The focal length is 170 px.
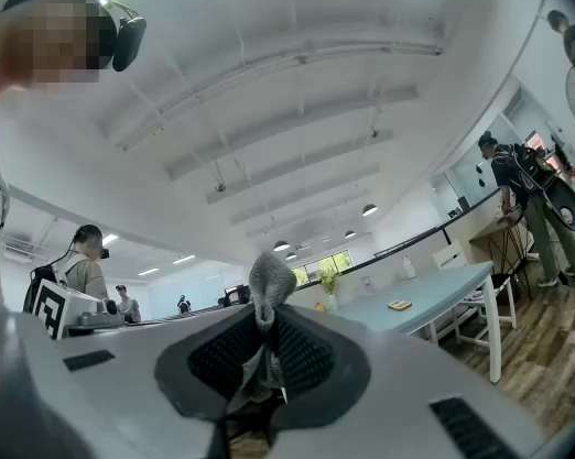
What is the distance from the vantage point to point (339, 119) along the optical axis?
304.2 cm

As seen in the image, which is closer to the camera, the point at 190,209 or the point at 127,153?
the point at 127,153

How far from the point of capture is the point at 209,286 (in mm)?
4952

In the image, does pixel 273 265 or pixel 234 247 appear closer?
pixel 273 265

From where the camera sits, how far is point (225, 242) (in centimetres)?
440.8

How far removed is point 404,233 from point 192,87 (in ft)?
21.695

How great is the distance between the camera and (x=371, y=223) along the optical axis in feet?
22.888

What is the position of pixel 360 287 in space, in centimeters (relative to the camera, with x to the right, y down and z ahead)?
(62.3, 49.6, 132.9)

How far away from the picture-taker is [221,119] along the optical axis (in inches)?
84.27

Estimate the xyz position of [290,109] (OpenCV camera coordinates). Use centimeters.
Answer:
(8.5, -207.4, 245.6)

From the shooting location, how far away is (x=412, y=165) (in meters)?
3.956

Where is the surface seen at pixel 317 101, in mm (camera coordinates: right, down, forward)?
(590, -2275, 2481)

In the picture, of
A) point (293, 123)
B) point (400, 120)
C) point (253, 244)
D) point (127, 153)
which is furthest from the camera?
point (253, 244)

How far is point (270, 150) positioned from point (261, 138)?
0.700 m

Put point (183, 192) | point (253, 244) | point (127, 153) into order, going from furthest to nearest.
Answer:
1. point (253, 244)
2. point (183, 192)
3. point (127, 153)

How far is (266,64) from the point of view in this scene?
1387 mm

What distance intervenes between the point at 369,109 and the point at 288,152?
209.3cm

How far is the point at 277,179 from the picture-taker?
14.237 ft

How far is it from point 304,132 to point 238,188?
206.4 centimetres

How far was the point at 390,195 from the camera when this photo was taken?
17.713 ft

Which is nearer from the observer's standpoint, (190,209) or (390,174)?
(190,209)

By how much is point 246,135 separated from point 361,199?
17.943 feet

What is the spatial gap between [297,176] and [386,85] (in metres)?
3.027
